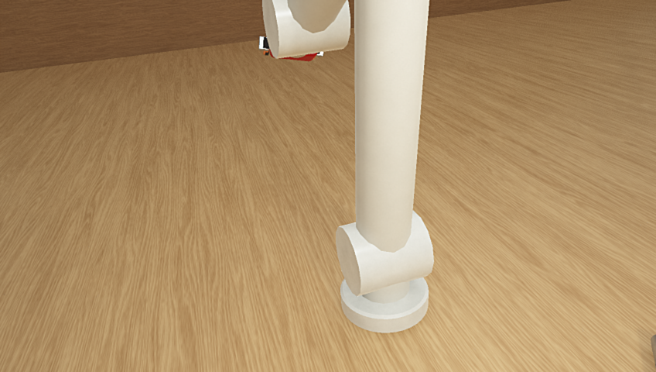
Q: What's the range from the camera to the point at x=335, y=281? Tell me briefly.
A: 82.7 centimeters, roughly.
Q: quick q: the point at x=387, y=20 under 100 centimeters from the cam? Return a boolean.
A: True
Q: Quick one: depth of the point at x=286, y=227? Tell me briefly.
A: Its depth is about 100.4 centimeters.
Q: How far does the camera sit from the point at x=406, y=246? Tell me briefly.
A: Approximately 67.6 centimeters.
